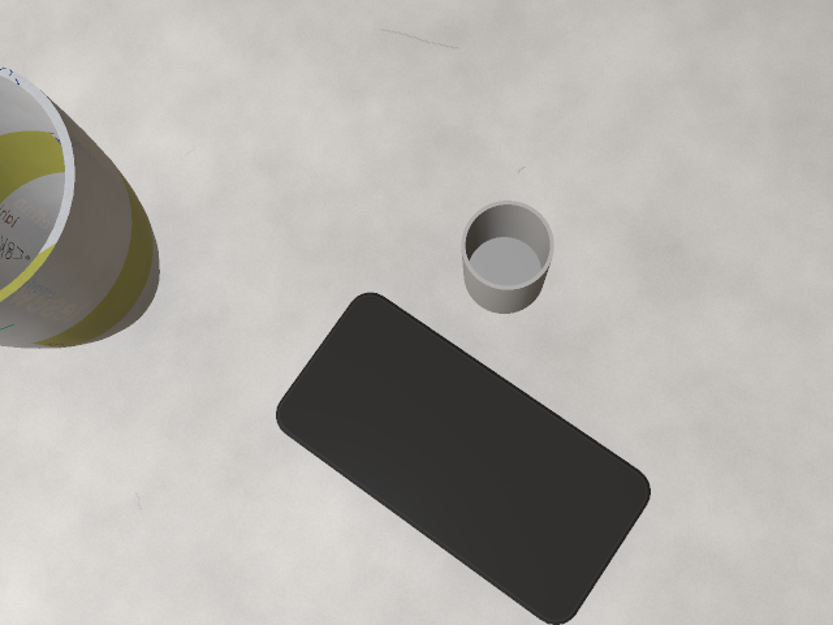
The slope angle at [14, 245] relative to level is 74 degrees.
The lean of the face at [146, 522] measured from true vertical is 90 degrees.
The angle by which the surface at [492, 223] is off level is 90 degrees.
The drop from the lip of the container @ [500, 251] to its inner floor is 4.5 centimeters.
